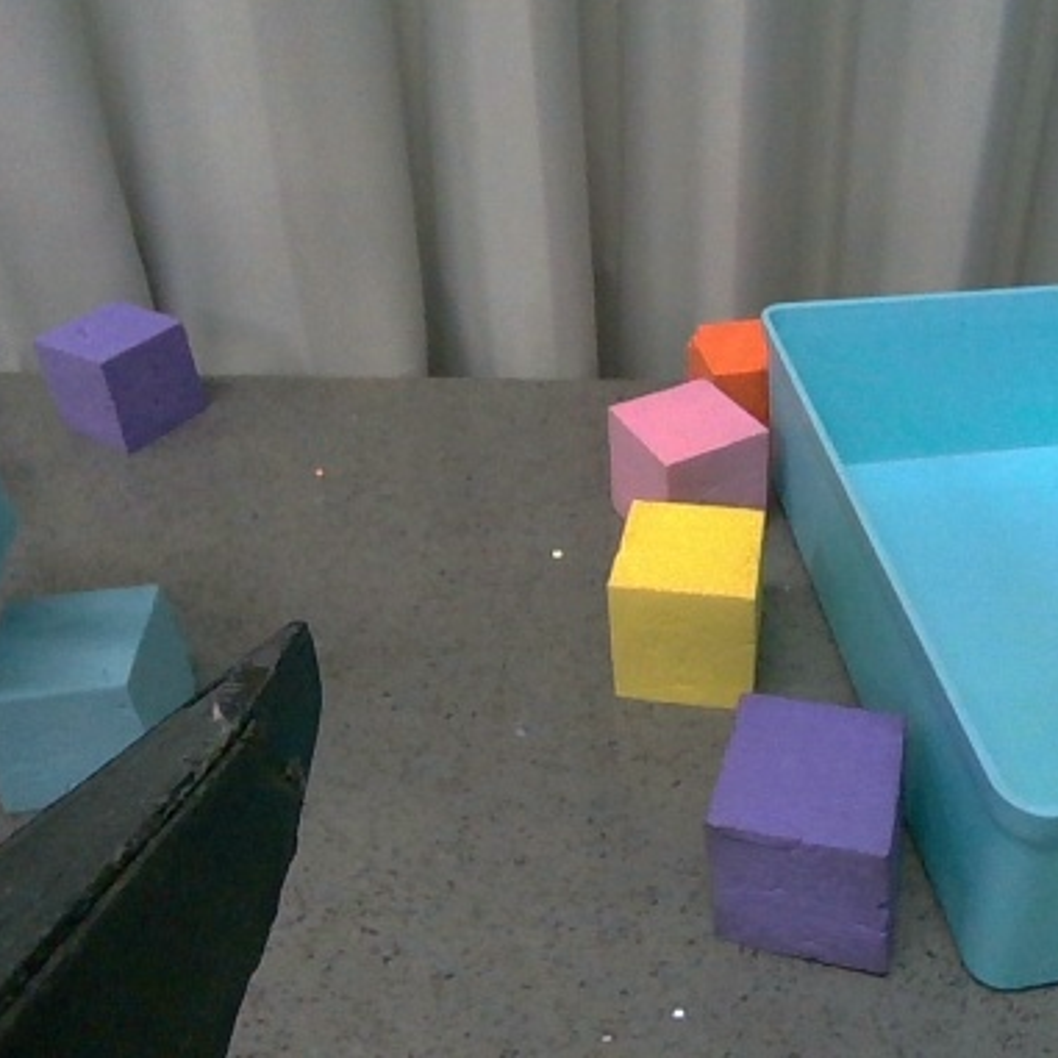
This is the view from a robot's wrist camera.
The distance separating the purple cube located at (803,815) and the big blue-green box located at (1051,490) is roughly 31.5cm.
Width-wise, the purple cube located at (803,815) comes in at 6.0cm.
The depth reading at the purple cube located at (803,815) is 34.5cm.
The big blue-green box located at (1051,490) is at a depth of 59.9cm.
